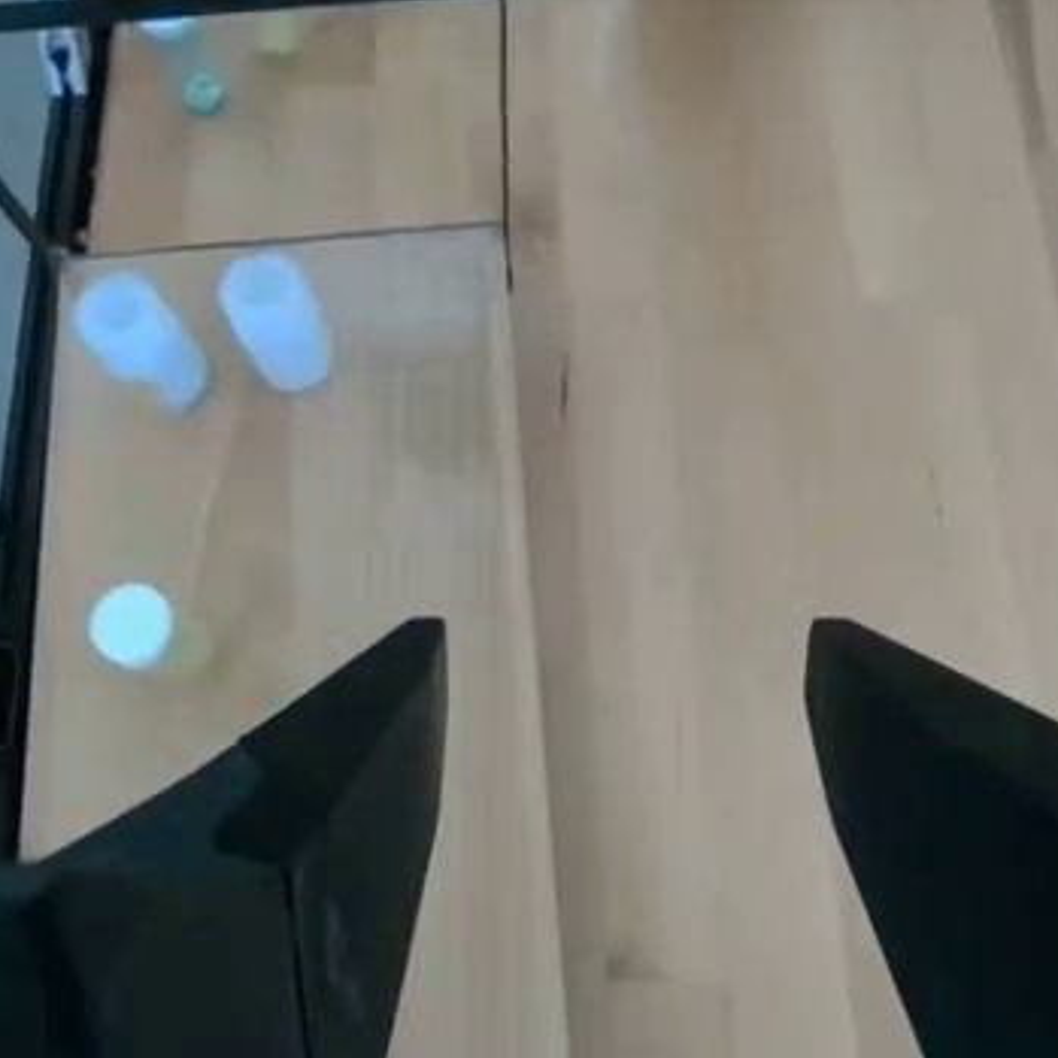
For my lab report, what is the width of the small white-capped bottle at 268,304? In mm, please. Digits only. 33
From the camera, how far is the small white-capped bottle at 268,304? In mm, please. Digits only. 355
